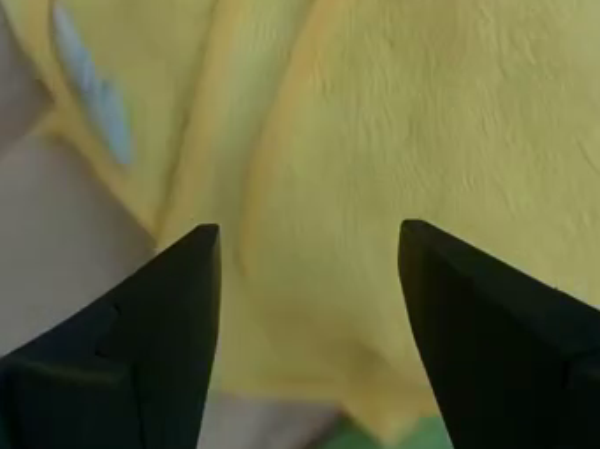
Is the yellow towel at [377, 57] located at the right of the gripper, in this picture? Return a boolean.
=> True
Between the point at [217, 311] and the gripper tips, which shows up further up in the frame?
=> The gripper tips
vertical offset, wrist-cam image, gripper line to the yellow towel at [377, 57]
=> Up: 0.028 m
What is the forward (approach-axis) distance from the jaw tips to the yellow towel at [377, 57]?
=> 0.049 m
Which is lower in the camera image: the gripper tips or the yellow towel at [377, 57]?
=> The gripper tips
